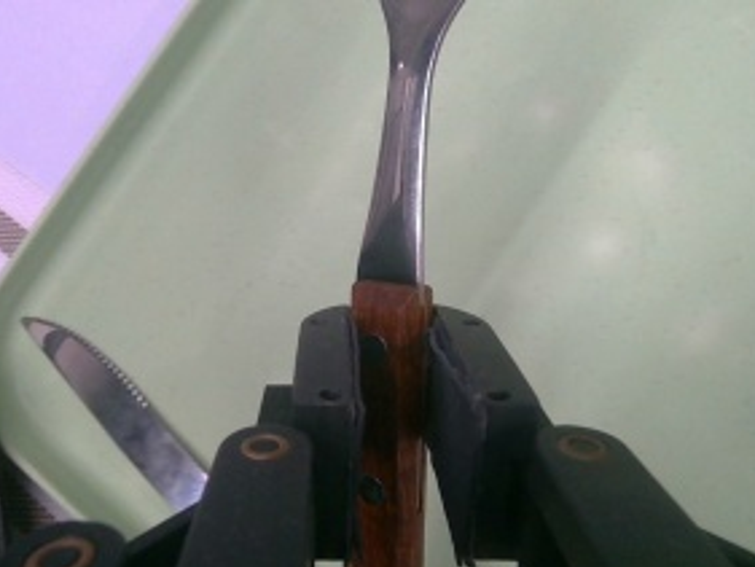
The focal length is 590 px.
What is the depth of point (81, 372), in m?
0.187
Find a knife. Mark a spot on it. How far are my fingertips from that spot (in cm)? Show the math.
Where the fingertips would meet: at (381, 361), depth: about 11.4 cm
Knife: at (114, 407), depth: about 18.3 cm
Forward = object depth - fingertip depth = 18.3 - 11.4 = 6.9 cm
Right of the fingertips: about -7.8 cm
Down from the fingertips: about 1.9 cm
Distance = sqrt(forward^2 + right^2 + down^2) = sqrt(6.9^2 + (-7.8)^2 + 1.9^2) = 10.6 cm
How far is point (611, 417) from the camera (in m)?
0.156
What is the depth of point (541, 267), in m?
0.165
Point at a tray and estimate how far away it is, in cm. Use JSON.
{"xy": [635, 270], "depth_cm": 16.0}
